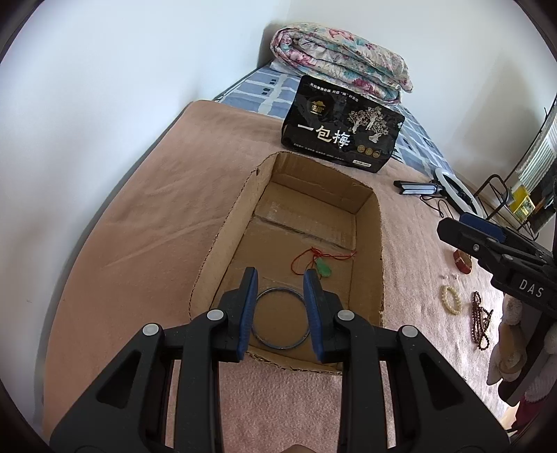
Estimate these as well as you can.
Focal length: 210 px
Input: Estimate the extra distance from the camera to the black snack bag located at (343, 125) compared with the open cardboard box located at (226, 223). Tell me briefly.
Output: That's about 16.8 cm.
Input: Check whether the point at (392, 166) lies at a greater depth than the folded floral quilt located at (341, 59). Write 1 for yes and 0 for no.
Output: 0
Input: depth of the point at (337, 400)
Tell me briefly.
Output: It's 17.0 cm away.
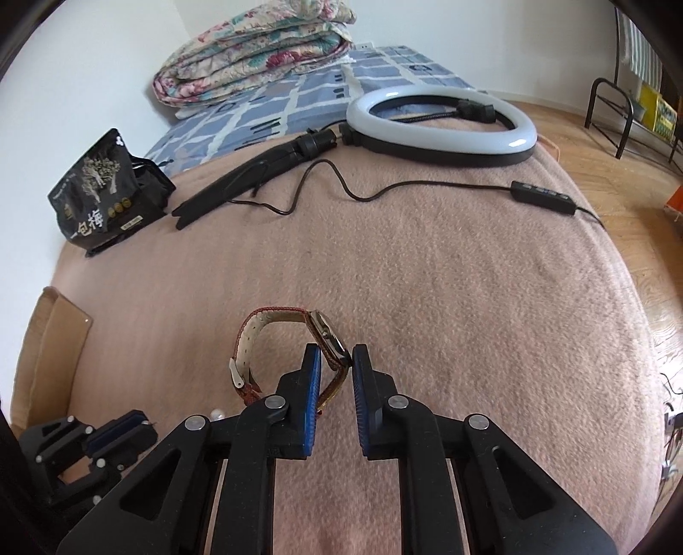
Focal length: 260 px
Input: Estimate the extra distance from the camera to the watch located at (328, 337) compared with the point at (413, 430). Tell me briefly.
Output: That's about 5.3 cm.
Input: Check whether the point at (352, 107) lies at a greater depth than the point at (463, 216). Write 1 for yes and 0 for no.
Output: 1
Input: depth of the point at (547, 349)
Tell me briefly.
Output: It's 11.7 cm away.
